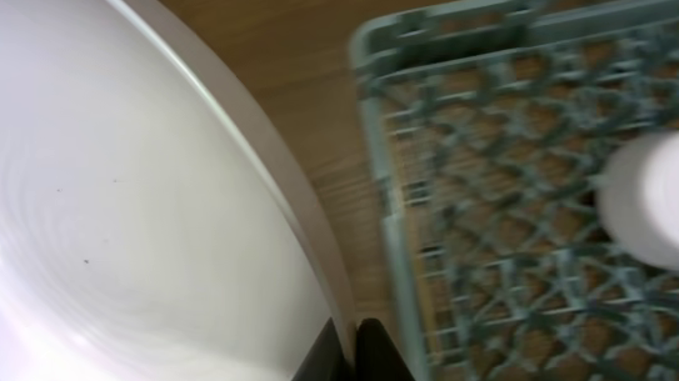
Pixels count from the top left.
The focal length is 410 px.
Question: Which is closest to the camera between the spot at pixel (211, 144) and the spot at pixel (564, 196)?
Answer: spot at pixel (211, 144)

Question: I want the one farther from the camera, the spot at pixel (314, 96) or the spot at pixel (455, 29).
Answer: spot at pixel (314, 96)

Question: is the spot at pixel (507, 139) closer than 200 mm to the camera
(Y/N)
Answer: N

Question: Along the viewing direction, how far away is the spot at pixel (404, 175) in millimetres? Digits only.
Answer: 399

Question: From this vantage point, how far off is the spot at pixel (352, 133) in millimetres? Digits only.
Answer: 433

